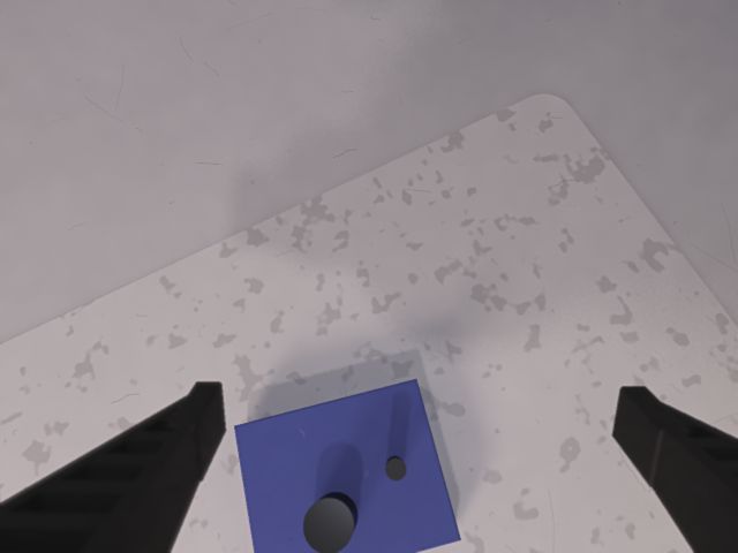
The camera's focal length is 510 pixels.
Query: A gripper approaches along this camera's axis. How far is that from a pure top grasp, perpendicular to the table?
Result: 18 degrees
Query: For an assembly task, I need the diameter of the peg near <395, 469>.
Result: 0.006 meters
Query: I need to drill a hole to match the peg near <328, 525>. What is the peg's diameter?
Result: 0.014 meters
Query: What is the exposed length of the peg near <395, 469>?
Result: 0.025 meters
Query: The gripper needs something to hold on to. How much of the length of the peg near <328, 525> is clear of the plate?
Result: 0.020 meters
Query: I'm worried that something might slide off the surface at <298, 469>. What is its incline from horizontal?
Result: 0 degrees
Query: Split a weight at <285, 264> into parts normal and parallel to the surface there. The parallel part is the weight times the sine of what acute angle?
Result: 0 degrees
